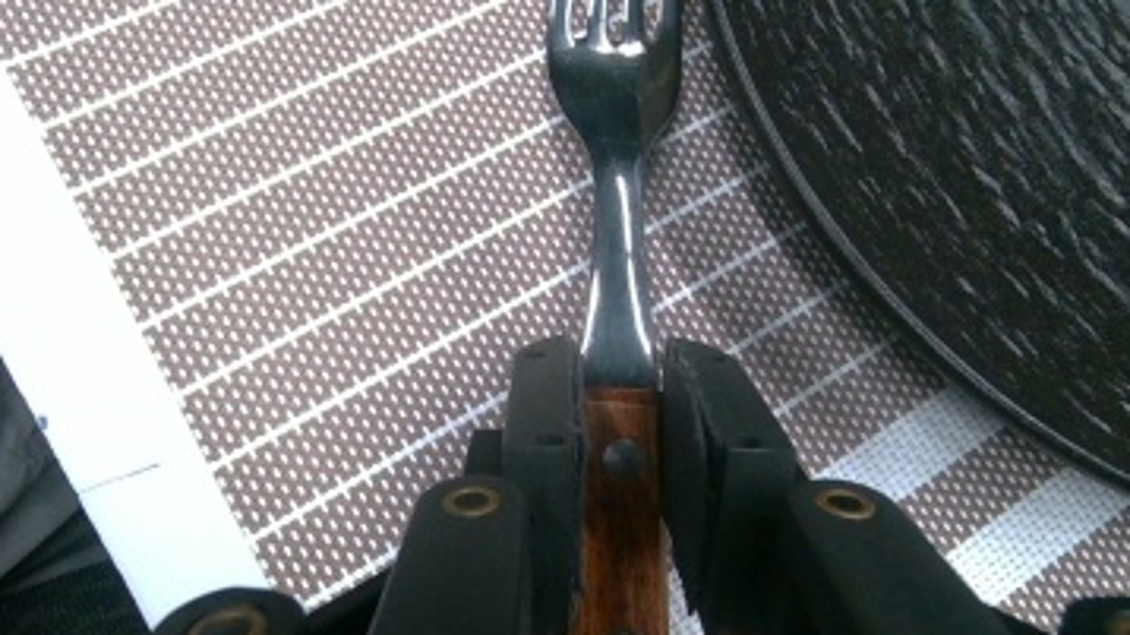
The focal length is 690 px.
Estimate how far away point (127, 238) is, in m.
0.111
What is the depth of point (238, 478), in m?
0.106
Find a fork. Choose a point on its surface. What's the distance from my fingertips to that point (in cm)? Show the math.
Where the fingertips would meet: pixel (617, 419), depth: about 11.2 cm
Fork: pixel (613, 77), depth: about 9.9 cm
Forward = object depth - fingertip depth = 9.9 - 11.2 = -1.3 cm
Right of the fingertips: about -0.1 cm
Down from the fingertips: about -5.0 cm
Distance = sqrt(forward^2 + right^2 + down^2) = sqrt((-1.3)^2 + (-0.1)^2 + (-5.0)^2) = 5.2 cm
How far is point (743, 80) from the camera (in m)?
0.101
